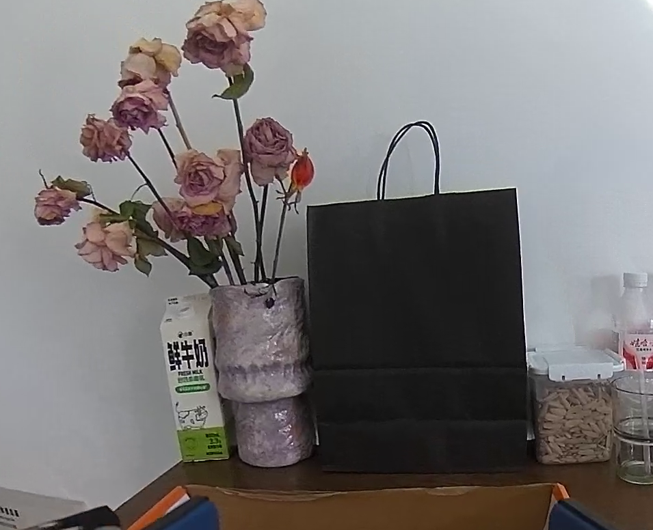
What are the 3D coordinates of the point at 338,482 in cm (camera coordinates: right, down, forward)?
(1.1, 25.4, 55.9)

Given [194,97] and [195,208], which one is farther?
[194,97]

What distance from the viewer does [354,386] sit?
0.586 metres

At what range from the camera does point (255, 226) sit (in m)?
0.656

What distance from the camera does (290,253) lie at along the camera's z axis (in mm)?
707

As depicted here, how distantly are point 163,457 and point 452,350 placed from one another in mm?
545

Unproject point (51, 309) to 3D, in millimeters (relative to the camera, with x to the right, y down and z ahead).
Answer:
(-525, 56, 871)

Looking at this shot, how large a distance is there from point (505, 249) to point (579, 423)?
219 mm

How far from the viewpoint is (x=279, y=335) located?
619mm

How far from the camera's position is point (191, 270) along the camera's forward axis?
24.87 inches

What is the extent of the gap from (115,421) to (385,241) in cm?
59.2

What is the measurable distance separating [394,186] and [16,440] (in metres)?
0.939

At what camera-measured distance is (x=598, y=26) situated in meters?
0.595

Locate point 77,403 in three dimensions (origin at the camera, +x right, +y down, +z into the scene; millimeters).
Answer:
(-479, 236, 859)

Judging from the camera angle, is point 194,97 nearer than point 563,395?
No

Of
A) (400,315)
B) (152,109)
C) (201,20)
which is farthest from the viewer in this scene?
(400,315)

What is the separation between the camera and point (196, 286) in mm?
772

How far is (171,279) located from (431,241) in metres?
0.423

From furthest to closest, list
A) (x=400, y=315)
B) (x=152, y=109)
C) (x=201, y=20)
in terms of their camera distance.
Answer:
(x=400, y=315) > (x=152, y=109) > (x=201, y=20)

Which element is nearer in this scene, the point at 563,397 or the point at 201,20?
the point at 201,20

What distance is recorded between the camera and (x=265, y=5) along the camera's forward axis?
0.735 meters

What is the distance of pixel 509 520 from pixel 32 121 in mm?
1051

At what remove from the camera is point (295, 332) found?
0.631m
